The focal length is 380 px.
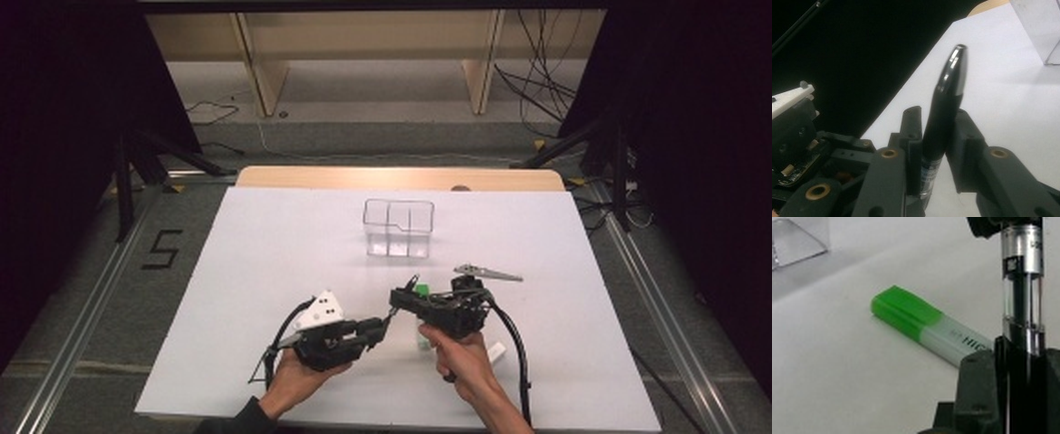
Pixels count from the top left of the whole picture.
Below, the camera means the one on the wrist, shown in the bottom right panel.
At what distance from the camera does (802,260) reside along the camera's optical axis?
28.6cm

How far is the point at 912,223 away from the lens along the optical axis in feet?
1.131

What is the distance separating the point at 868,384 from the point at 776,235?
11.8cm

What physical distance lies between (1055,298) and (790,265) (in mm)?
191

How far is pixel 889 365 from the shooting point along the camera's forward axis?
220 millimetres

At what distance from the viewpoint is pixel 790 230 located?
266 mm

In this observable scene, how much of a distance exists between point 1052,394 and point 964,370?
0.021 m

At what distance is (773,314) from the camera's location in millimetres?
245

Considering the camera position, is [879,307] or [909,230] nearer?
[879,307]

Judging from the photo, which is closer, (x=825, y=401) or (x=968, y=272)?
(x=825, y=401)

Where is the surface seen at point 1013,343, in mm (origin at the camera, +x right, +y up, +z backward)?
(23, -4, -88)

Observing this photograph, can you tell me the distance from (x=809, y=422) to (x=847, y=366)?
39 mm

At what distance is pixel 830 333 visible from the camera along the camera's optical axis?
0.236 m

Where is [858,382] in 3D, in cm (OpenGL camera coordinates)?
(-2.9, -3.0, -20.9)

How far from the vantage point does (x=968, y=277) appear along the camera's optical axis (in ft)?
0.951

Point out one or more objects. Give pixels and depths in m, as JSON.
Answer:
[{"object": "black pen", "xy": [1022, 408], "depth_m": 0.087}]

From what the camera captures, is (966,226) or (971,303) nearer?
(971,303)

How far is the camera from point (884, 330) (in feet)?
0.791
